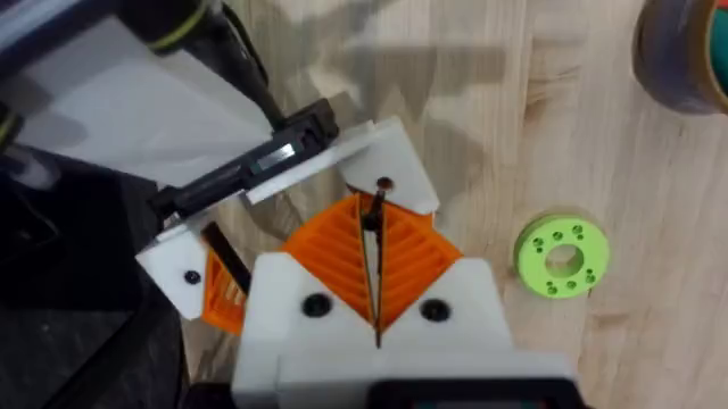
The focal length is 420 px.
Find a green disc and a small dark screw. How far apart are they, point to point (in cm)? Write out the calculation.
Green disc: pixel (560, 234), depth ≈ 40.8 cm
Small dark screw: pixel (316, 302), depth ≈ 14.1 cm
Gap in the image plane ≈ 20.5 cm
Depth gap = 40.8 − 14.1 = 26.7 cm
Total distance = √(gap in the image plane² + depth gap²) = √(20.5² + 26.7²) = 33.7 cm
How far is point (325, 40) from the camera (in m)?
0.372
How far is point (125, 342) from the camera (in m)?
0.334
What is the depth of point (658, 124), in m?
0.386
